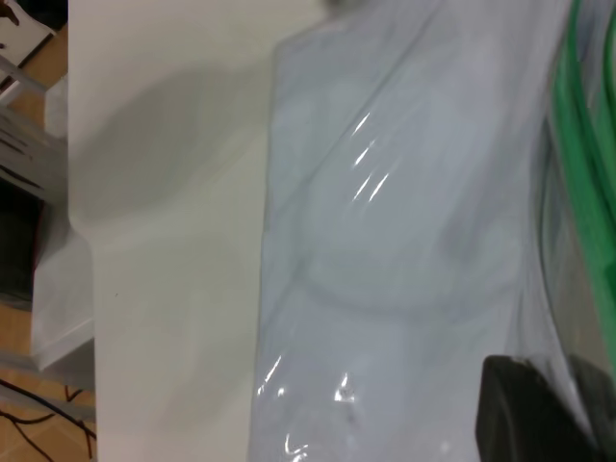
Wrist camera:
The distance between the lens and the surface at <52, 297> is 110 cm.
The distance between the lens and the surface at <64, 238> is 116 cm.
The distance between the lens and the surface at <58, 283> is 111 cm.
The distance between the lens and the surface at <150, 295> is 36 cm.
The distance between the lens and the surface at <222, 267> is 34 cm.
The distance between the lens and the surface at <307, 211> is 25 cm.
